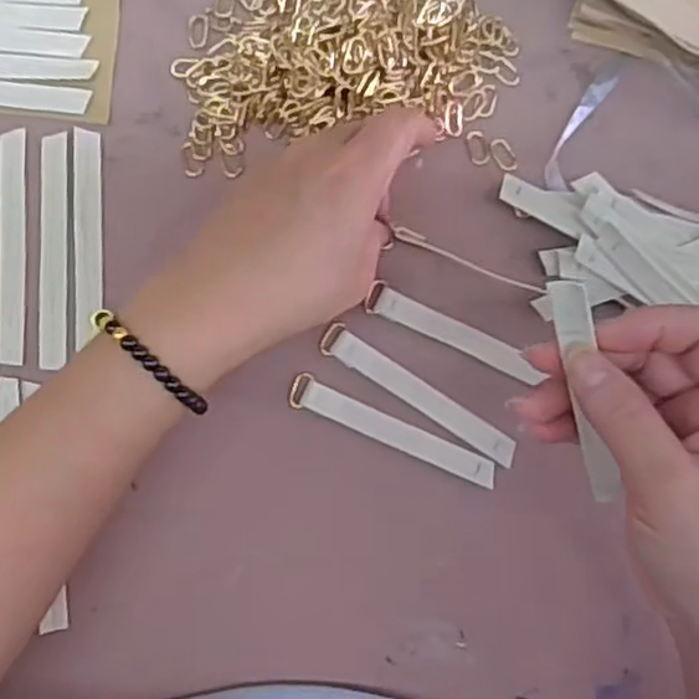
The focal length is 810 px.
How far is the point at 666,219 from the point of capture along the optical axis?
375mm

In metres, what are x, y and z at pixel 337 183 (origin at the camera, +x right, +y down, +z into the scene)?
(-0.005, -0.066, 0.318)

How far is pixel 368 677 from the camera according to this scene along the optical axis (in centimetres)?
38.1

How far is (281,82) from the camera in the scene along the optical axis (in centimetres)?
39.0

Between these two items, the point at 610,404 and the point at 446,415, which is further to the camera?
the point at 446,415

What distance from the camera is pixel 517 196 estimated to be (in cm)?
38.7

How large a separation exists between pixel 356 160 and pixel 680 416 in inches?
6.20

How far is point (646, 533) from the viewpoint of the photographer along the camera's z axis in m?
0.28

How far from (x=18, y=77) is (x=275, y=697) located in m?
0.32

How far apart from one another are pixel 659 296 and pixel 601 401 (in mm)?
105

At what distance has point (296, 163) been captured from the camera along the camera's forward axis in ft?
1.09

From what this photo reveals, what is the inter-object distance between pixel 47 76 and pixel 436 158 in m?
0.20

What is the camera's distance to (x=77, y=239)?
391 millimetres

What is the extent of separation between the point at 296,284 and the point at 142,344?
0.202ft

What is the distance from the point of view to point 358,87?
1.271ft

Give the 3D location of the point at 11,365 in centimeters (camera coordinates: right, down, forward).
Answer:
(-16.2, 0.8, 38.3)

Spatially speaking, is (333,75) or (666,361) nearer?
(666,361)

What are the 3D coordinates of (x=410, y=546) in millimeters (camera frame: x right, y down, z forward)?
(29, 96, 396)

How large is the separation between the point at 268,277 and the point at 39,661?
21.5cm

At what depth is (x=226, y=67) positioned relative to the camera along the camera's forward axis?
39.4cm
